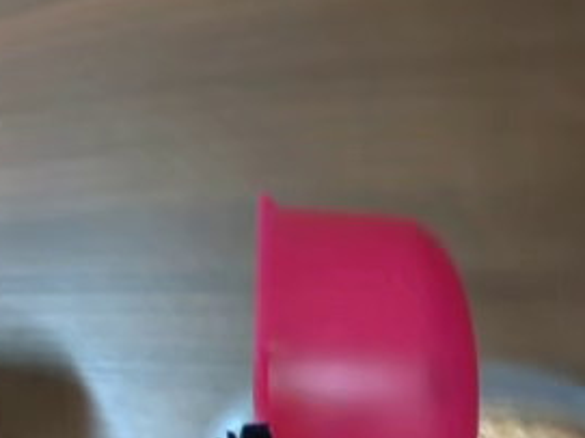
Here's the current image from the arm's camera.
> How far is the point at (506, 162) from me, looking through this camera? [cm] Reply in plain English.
Estimated at 35.1 centimetres.
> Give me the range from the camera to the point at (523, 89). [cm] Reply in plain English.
It's about 36.2 centimetres away.
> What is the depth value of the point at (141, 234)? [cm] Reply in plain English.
I'd say 41.7 centimetres.
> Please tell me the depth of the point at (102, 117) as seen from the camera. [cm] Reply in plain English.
Estimated at 46.3 centimetres.
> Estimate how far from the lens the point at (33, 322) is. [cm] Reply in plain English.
About 42.3 centimetres.
